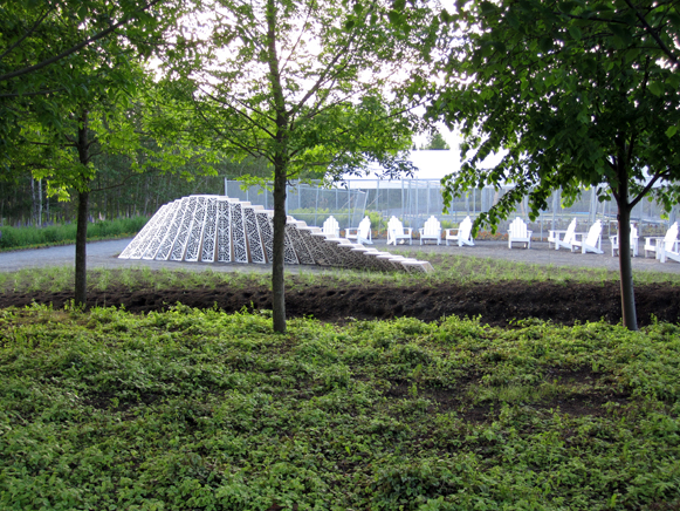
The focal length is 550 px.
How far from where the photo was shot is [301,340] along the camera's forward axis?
6.16 meters

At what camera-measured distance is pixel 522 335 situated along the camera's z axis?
6.36m

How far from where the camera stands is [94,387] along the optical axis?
4.46m

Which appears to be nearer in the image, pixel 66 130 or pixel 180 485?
pixel 180 485

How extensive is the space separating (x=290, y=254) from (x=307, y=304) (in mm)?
5816

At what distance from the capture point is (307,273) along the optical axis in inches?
456

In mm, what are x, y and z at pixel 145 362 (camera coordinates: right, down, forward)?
(-1798, 991, 5057)

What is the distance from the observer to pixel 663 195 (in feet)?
18.9

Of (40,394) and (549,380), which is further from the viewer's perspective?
(549,380)

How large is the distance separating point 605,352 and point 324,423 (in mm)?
3308

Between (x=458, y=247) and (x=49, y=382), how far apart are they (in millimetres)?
16701

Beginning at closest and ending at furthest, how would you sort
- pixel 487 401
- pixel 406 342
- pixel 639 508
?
pixel 639 508 < pixel 487 401 < pixel 406 342

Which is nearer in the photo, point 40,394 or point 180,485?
point 180,485

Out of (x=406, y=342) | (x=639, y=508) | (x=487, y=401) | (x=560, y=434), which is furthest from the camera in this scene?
(x=406, y=342)

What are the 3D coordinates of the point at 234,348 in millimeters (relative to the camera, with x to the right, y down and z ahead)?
(-1107, 978, 5738)

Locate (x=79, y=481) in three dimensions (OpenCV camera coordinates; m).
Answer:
(-1.43, 1.24, 3.00)

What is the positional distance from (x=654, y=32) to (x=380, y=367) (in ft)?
11.9

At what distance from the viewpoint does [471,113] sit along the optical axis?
5031 millimetres

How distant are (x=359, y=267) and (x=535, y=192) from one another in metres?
7.24

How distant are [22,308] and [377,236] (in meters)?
17.6

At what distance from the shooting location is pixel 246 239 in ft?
47.8

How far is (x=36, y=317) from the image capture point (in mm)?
7369

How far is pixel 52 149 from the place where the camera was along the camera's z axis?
249 inches
